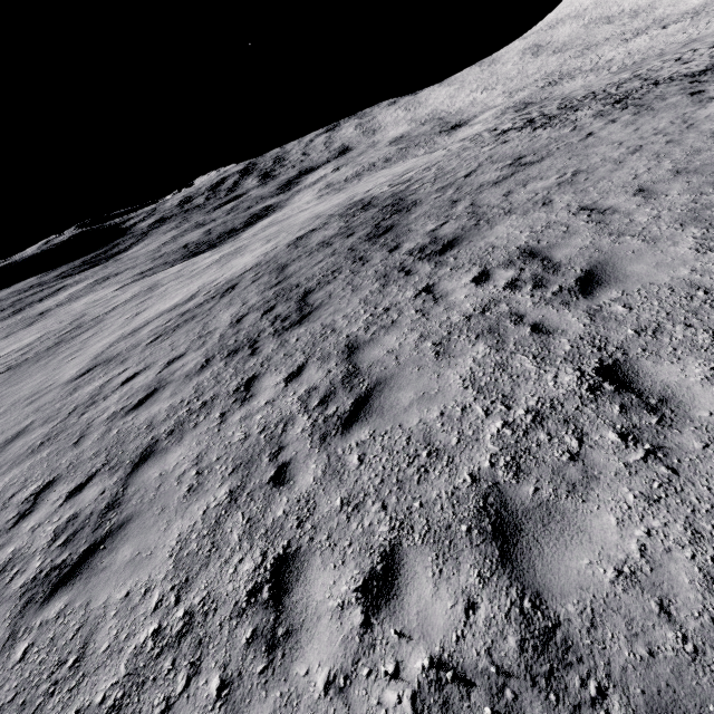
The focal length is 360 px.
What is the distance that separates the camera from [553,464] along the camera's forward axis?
3.40 metres

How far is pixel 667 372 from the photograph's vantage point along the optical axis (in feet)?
12.4

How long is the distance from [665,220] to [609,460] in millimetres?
5564

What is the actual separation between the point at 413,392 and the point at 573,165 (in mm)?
10700

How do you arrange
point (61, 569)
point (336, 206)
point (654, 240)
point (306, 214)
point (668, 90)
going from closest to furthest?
point (61, 569) < point (654, 240) < point (668, 90) < point (336, 206) < point (306, 214)

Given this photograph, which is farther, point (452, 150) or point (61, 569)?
point (452, 150)

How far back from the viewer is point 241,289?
13.3 m

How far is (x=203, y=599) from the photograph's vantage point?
11.7 ft

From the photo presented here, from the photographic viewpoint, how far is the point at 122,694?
312cm

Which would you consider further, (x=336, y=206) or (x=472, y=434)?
(x=336, y=206)

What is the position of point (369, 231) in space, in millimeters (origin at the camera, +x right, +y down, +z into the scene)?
(489, -4782, 13602)

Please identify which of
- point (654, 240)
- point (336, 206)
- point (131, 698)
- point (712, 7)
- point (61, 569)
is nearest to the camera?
point (131, 698)

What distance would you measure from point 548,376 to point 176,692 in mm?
4795

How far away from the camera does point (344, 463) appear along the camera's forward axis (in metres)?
4.38

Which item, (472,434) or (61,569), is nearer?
(472,434)

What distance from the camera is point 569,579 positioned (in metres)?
2.64

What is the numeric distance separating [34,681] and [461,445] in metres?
4.90

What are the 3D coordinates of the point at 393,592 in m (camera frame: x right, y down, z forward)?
(0.30, 1.98, 2.99)

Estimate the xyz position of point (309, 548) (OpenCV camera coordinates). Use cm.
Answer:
(-48, 193, 361)

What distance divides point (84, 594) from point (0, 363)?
68.7ft

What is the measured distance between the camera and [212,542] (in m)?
4.12

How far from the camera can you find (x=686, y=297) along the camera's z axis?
459cm

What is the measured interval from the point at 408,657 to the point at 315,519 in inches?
62.0
